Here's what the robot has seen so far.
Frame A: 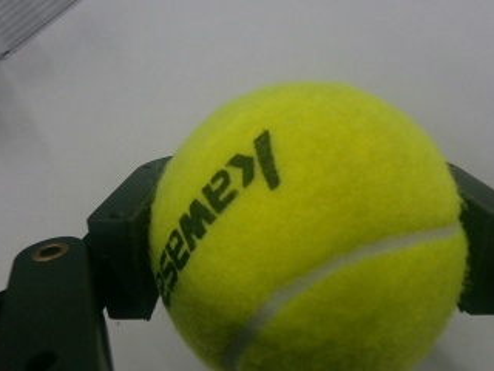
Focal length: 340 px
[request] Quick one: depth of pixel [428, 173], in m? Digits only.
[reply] 0.059
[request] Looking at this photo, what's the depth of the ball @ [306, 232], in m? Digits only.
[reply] 0.054
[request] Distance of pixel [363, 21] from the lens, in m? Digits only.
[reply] 0.186
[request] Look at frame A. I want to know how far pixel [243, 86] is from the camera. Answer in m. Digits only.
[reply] 0.192
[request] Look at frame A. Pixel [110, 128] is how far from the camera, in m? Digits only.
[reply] 0.208
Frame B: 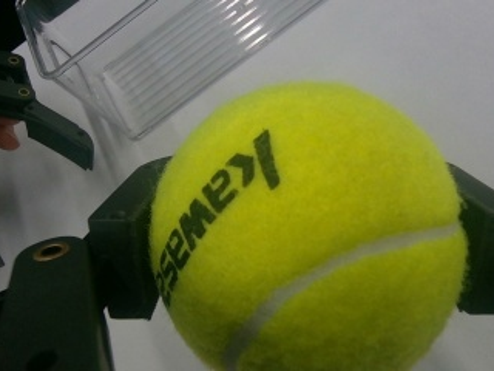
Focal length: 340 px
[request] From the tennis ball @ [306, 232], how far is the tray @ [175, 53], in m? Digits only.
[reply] 0.254
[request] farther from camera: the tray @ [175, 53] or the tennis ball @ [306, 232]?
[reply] tray
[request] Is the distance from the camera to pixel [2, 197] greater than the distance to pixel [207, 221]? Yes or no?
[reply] yes
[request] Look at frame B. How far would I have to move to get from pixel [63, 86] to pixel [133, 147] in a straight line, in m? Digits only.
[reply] 0.064
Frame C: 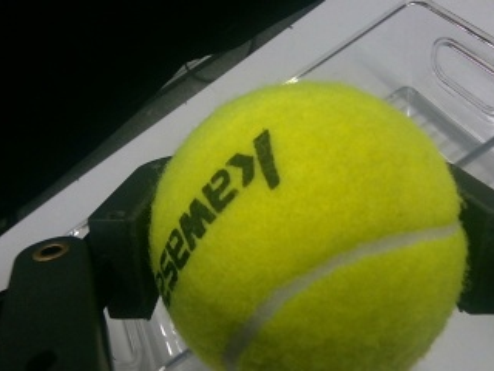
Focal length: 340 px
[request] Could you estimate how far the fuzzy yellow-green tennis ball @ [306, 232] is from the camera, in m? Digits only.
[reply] 0.054
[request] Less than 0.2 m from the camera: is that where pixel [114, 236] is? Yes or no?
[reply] yes
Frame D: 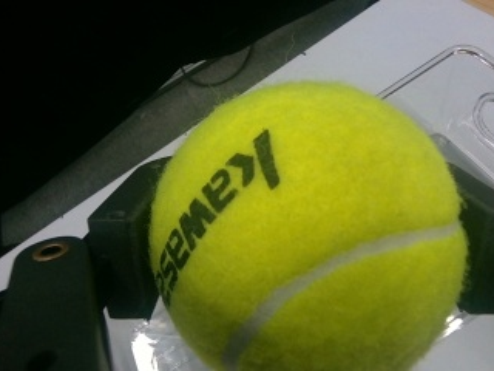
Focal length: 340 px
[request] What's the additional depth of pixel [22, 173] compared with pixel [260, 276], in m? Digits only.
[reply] 1.172
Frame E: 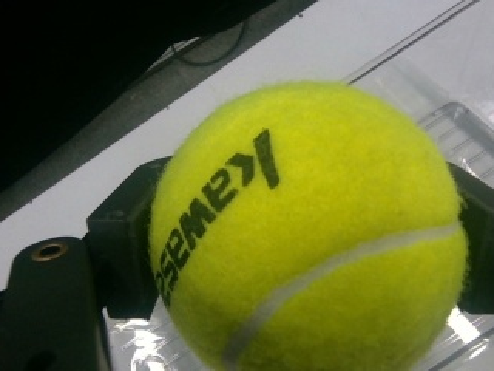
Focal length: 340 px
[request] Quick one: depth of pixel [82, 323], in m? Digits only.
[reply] 0.056
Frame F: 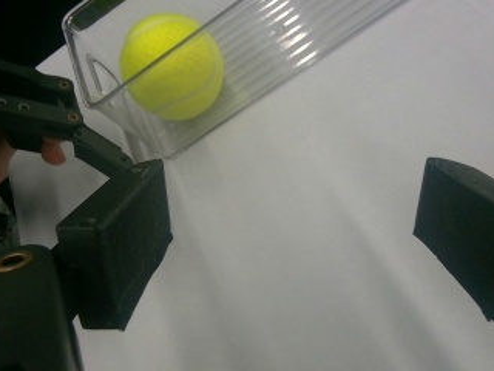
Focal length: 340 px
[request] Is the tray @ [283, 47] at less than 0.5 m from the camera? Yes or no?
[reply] yes
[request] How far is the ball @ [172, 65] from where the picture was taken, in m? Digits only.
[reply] 0.196
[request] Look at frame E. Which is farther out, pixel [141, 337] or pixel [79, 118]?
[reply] pixel [79, 118]
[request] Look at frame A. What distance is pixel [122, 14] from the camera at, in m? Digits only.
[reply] 0.251
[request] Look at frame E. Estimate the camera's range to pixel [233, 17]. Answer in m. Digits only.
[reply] 1.266
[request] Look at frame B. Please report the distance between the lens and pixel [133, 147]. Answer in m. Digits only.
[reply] 0.250
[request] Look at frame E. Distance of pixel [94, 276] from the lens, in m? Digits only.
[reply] 0.072
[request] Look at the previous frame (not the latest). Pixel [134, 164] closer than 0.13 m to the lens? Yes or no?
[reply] no
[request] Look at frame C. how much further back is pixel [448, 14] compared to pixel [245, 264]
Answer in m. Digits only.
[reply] 0.119
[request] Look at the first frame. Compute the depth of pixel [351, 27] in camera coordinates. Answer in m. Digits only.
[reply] 0.187
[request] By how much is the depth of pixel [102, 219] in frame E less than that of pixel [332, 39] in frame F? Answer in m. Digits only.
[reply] 0.162
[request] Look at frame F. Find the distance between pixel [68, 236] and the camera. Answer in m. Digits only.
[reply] 0.069
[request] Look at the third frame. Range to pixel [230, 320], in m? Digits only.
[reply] 0.059
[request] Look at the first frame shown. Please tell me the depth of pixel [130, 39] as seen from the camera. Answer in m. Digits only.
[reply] 0.237
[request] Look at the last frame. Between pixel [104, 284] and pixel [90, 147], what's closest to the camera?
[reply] pixel [104, 284]
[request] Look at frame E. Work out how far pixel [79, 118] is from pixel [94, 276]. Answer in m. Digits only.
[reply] 1.302
